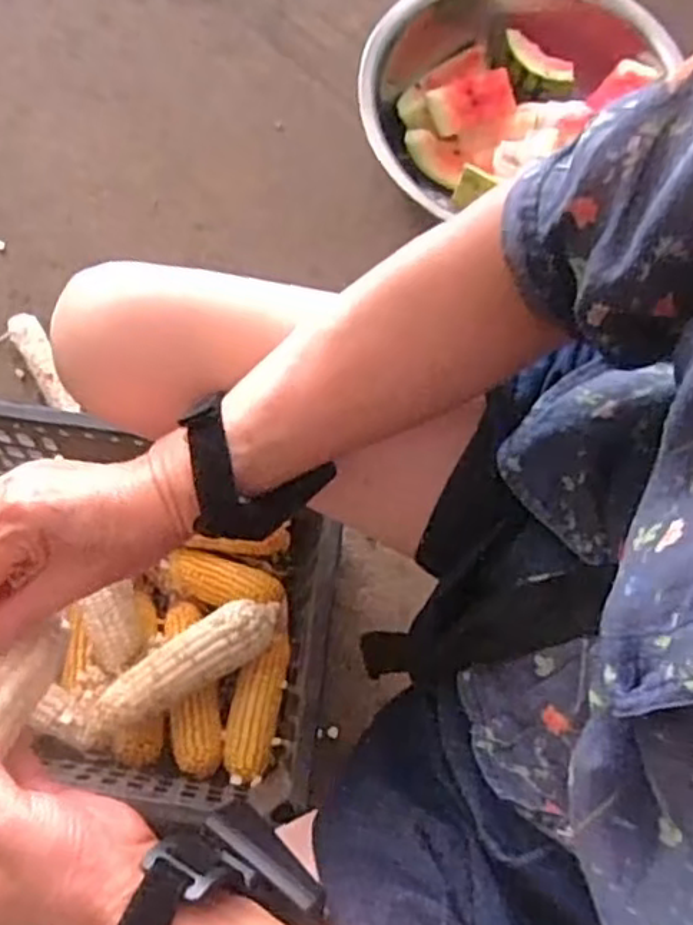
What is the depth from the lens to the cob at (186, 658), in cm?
77.5
